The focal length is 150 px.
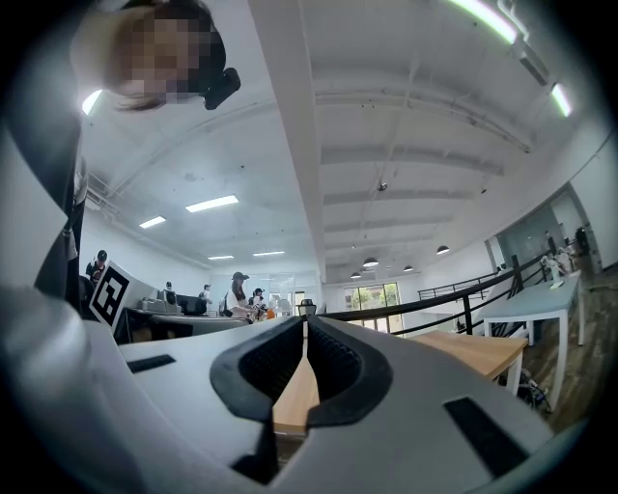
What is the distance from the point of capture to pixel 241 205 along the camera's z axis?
396.1 centimetres

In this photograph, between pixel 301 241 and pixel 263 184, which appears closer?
pixel 263 184

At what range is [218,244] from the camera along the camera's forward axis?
6.223 meters

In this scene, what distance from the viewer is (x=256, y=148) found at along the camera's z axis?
7.808 ft

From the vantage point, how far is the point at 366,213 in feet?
15.192

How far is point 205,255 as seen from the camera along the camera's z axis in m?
6.492

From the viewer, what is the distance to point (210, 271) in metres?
6.637

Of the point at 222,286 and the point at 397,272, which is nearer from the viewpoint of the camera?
the point at 222,286

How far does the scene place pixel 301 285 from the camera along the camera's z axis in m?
6.630

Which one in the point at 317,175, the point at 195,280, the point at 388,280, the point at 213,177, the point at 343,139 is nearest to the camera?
the point at 317,175

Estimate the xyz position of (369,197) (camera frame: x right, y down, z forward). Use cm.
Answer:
(172.2, -140.1, 387.9)

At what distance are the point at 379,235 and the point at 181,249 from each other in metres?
8.960

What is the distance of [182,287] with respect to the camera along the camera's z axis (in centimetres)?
518.1

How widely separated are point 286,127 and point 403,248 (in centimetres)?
796.6

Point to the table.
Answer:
[472,352]

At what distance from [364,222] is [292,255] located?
3.642 m

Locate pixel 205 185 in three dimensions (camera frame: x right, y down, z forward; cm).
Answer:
(-258.6, -151.9, 305.6)

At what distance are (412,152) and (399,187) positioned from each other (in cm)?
126.7
